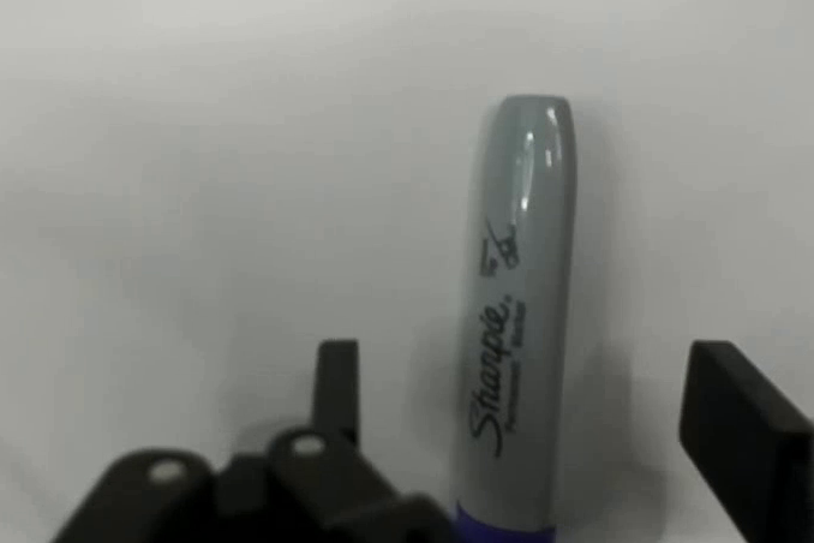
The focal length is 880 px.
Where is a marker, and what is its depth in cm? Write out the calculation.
Pixel: (515, 324)
Edges: (461, 332), (565, 339)
Size in pixels = sqrt((565 - 461)^2 + (339 - 332)^2) = 104 px
True size: about 2.1 cm
Distance from the camera = focal length * true size / size in pixels = 880 * 2.1 / 104 = 17.8 cm
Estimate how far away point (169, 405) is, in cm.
18.9
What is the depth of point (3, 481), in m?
0.19
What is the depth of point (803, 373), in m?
0.20
